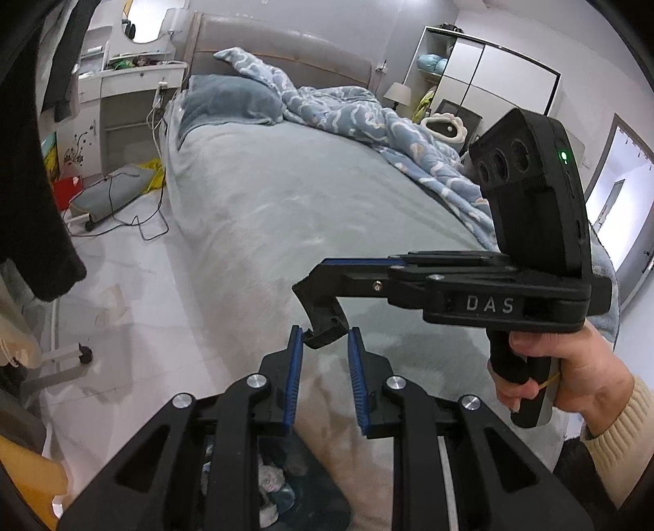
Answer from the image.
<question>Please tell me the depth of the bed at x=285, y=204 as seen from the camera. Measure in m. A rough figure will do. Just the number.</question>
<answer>0.38</answer>
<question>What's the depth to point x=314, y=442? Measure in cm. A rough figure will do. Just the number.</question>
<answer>23</answer>
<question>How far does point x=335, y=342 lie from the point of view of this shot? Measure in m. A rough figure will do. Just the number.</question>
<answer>0.23</answer>
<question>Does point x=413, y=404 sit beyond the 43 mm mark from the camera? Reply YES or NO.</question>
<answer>YES</answer>
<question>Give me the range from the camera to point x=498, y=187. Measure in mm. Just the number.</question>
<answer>123</answer>
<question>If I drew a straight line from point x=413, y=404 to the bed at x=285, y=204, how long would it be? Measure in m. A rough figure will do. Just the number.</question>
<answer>0.35</answer>
